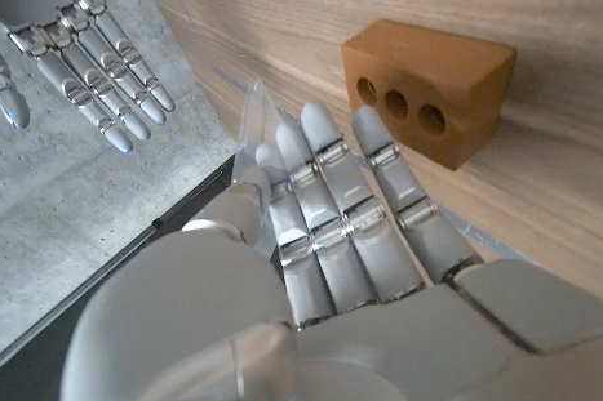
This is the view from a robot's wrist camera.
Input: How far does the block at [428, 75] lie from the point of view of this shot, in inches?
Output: 6.1
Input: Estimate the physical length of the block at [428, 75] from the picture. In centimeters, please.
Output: 10.1
